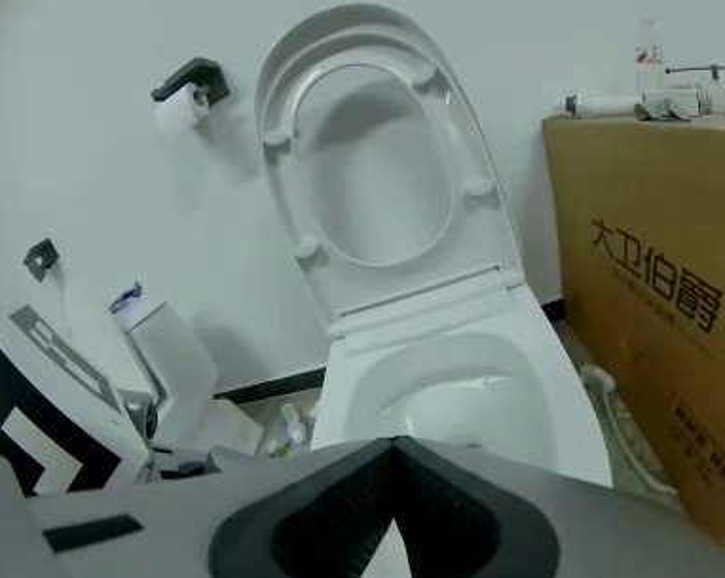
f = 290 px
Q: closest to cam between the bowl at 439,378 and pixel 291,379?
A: the bowl at 439,378
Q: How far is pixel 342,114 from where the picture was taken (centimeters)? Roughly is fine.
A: approximately 47 centimeters
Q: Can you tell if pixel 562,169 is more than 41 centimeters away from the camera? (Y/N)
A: Y
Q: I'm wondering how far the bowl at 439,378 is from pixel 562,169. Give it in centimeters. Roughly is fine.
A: approximately 58 centimeters
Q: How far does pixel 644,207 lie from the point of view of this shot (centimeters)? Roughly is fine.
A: approximately 33 centimeters
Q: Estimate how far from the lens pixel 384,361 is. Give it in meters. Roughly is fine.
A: approximately 0.48 meters
